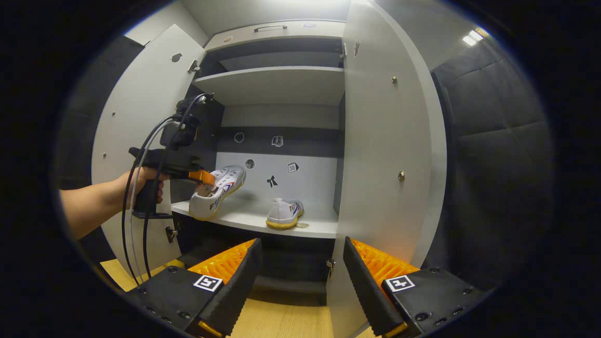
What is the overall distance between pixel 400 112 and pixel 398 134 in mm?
22

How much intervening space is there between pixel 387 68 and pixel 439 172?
0.130 metres

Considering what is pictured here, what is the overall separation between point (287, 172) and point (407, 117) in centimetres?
52.7

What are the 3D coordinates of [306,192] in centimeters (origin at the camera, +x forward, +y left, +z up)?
(60.5, -2.3, -9.8)

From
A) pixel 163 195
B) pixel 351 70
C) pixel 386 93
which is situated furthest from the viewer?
pixel 163 195

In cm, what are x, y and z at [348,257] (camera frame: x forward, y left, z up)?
(11.7, -4.0, -8.4)

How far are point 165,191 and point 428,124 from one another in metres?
0.535

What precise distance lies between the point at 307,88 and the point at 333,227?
1.526 feet

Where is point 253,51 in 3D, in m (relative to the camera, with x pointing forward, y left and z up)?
(0.423, 0.169, 0.467)

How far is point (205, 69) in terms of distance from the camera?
1.324 ft

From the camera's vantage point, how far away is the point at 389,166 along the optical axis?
0.134 meters

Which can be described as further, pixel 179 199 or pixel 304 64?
pixel 304 64

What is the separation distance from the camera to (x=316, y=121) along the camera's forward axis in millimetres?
604

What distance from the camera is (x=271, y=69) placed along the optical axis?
370mm

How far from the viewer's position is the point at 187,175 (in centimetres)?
27.7

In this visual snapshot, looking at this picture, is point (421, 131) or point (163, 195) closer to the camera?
point (421, 131)

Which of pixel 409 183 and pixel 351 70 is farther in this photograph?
pixel 351 70

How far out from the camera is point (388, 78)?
12.4 centimetres

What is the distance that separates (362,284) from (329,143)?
56.3cm

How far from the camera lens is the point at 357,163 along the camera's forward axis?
9.43 inches

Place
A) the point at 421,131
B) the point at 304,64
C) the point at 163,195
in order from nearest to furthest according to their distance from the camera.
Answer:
1. the point at 421,131
2. the point at 163,195
3. the point at 304,64

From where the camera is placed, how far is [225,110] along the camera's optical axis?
0.626m

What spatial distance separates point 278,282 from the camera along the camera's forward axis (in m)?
0.337
